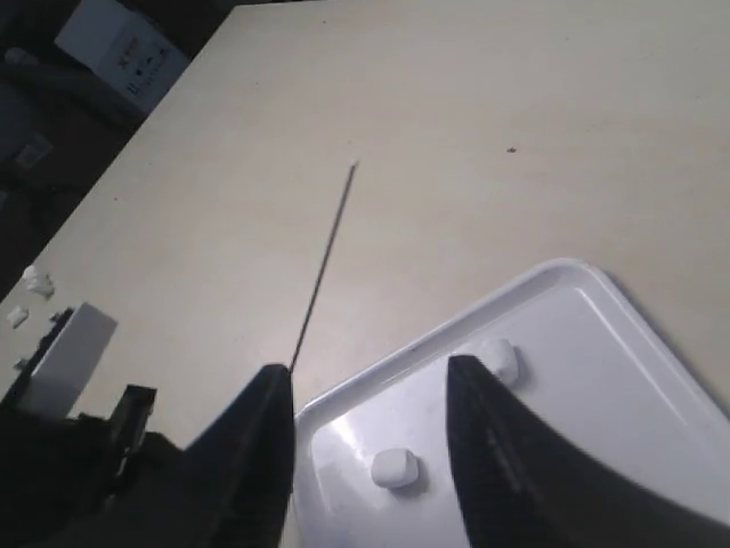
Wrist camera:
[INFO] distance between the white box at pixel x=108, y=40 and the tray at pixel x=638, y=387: 153.2 centimetres
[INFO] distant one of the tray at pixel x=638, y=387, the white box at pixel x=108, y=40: the white box
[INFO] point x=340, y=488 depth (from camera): 39.0 centimetres
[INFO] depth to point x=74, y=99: 158.9 centimetres
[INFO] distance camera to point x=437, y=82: 59.0 centimetres
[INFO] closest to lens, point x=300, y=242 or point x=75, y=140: point x=300, y=242
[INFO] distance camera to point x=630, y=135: 44.0 centimetres
